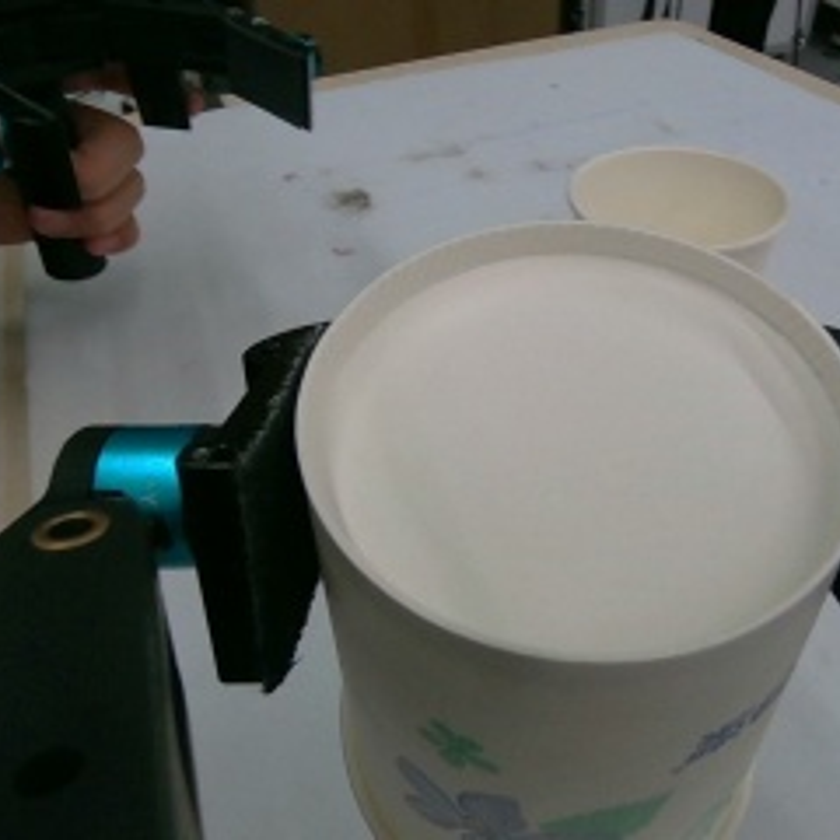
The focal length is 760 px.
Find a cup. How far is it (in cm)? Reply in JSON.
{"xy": [684, 194], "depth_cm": 27.4}
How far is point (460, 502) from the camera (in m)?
0.077
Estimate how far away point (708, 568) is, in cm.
7.2
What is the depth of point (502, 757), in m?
0.076
